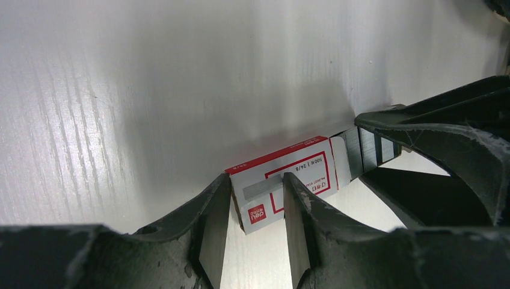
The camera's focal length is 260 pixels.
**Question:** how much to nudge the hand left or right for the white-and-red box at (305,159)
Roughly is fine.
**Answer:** right: 1 in

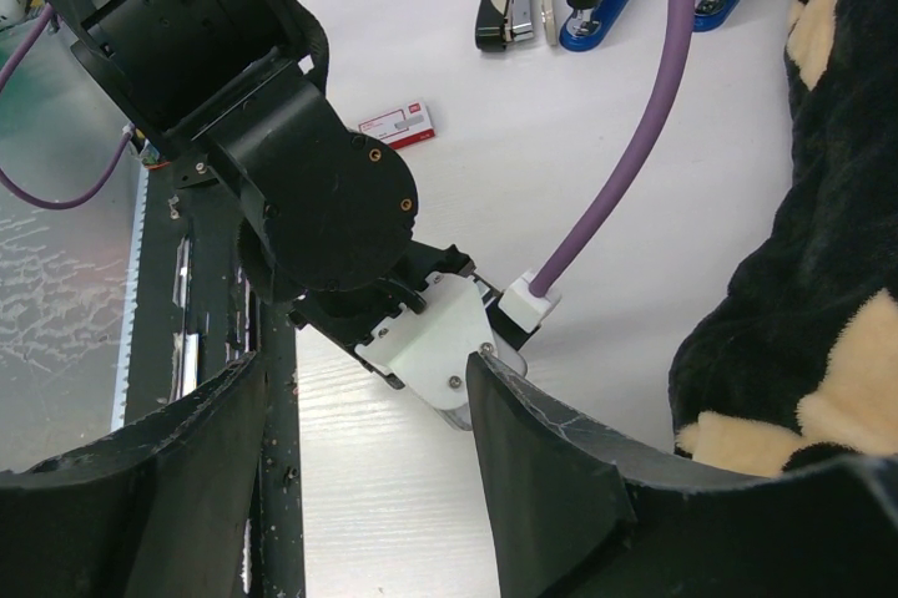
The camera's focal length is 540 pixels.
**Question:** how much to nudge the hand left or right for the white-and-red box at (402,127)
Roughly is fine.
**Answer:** right: 1 in

